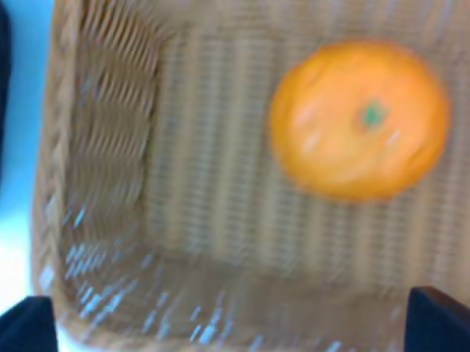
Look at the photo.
Q1. Horizontal alignment with the tan basket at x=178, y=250 requires moving which way, left or right? Tell me briefly.
A1. Left, as far as I can tell.

Q2. Should the hand be moved left or right to match up with the reddish-orange fruit? Answer in a sentence.
A2. I'm going with right.

Q3. In the direction the fingers point, how far is the reddish-orange fruit ahead of the jaws? Use inches. Tell me briefly.
A3. 3.7 in forward.

Q4. What's the along-axis gap between the gripper tips and the tan basket? Use inches. Answer in a sentence.
A4. I'd say 4.9 in.

Q5. by how far is the reddish-orange fruit above or below the gripper axis in the wrist cam image
Use inches. Answer in a sentence.
A5. I'd say 1.2 in up.

